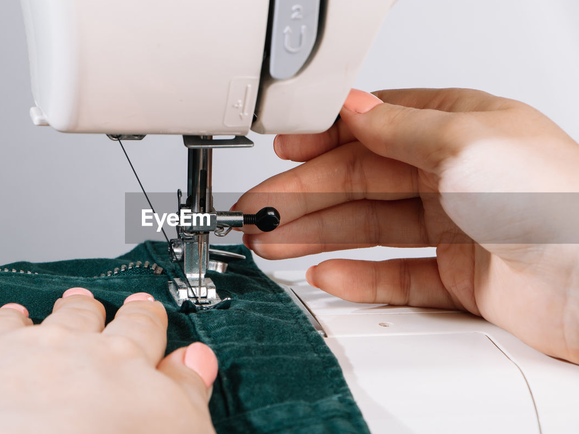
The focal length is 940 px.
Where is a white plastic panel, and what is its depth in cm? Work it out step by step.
Location: (439, 393)
Endpoints: (330, 347), (536, 418)
Apparent size = sqrt((536 - 330)^2 + (418 - 347)^2) = 218 px
Real size ≈ 6.4 cm
Distance = focal length * real size / apparent size = 940 * 6.4 / 218 = 27.6 cm
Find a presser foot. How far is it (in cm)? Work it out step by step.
Location: (194, 295)
Endpoints: (169, 288), (221, 300)
Apparent size = sqrt((221 - 169)^2 + (300 - 288)^2) = 53 px
Real size ≈ 1.8 cm
Distance = focal length * real size / apparent size = 940 * 1.8 / 53 = 31.9 cm
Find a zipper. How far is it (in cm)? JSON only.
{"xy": [114, 271], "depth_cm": 35.5}
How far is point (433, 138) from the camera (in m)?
0.301
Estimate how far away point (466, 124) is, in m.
0.298
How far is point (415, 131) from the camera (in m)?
0.305
